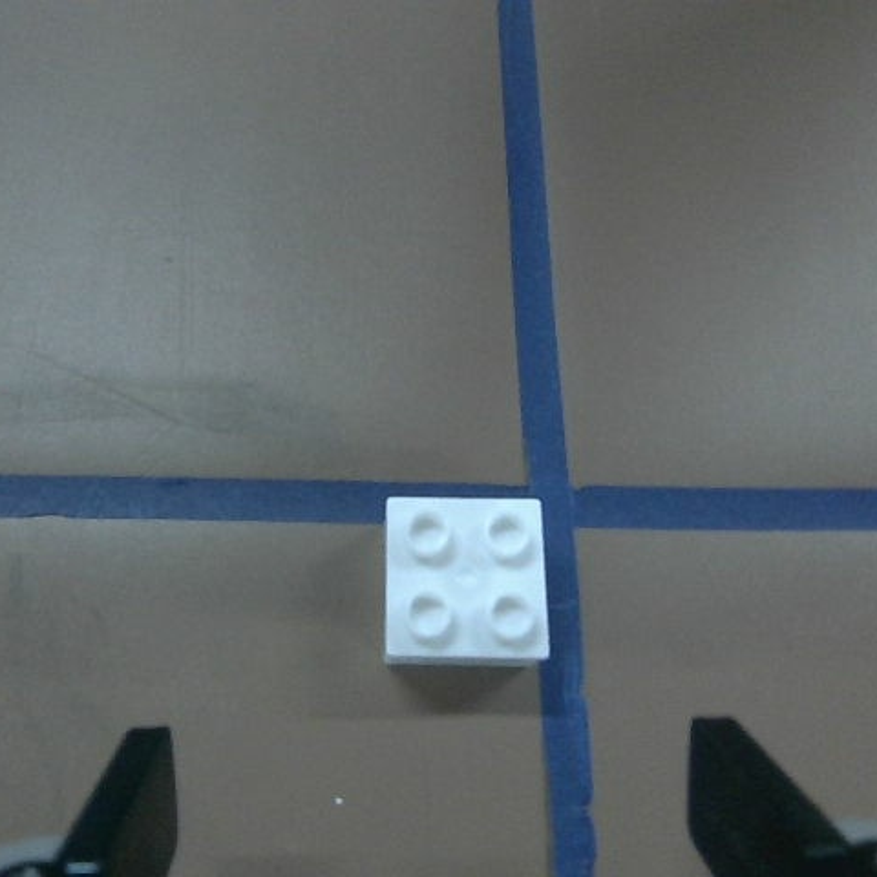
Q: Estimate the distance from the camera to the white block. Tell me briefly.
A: It's roughly 16.8 cm from the lens.
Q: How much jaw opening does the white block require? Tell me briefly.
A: About 3.2 cm, judging by the image.
